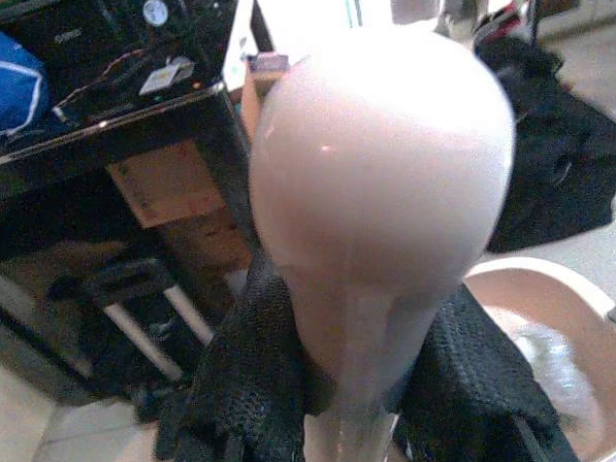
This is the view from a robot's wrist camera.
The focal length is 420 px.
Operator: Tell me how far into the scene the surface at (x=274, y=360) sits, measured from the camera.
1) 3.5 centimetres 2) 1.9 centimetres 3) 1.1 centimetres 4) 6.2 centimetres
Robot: 4) 6.2 centimetres
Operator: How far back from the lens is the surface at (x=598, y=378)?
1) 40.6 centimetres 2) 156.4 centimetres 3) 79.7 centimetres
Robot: 1) 40.6 centimetres
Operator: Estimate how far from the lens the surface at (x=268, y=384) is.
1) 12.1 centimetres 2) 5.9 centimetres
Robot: 2) 5.9 centimetres
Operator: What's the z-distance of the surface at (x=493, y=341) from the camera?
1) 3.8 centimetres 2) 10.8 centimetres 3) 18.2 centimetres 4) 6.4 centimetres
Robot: 4) 6.4 centimetres
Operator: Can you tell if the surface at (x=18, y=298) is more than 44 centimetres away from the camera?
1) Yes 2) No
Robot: 1) Yes
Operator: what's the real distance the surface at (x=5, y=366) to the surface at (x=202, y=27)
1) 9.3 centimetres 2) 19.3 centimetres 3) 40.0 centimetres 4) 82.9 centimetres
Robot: 4) 82.9 centimetres
